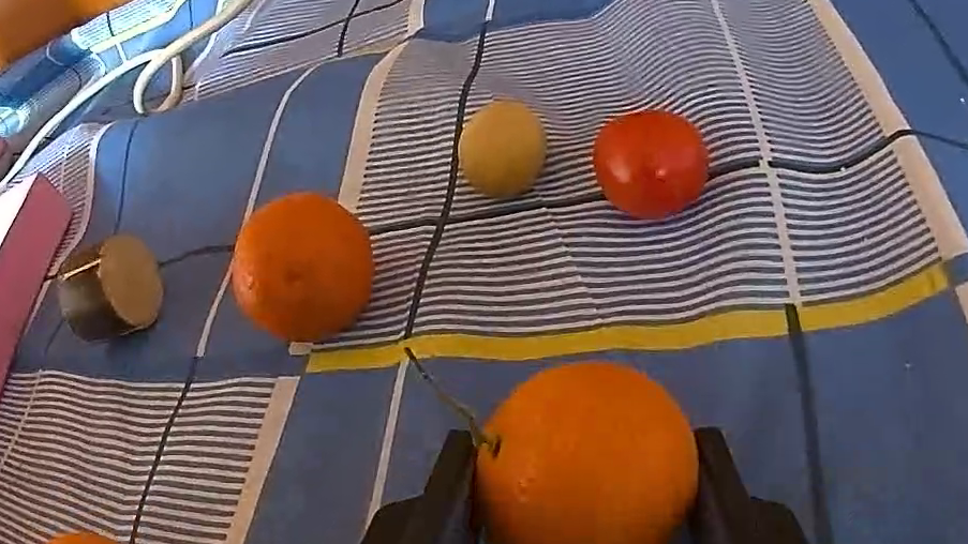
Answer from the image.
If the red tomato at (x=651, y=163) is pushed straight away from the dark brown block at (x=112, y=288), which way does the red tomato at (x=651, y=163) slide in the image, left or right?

right

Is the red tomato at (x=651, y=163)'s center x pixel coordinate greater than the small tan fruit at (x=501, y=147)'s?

yes

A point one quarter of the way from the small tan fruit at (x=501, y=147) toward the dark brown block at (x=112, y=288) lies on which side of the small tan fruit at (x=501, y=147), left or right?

left

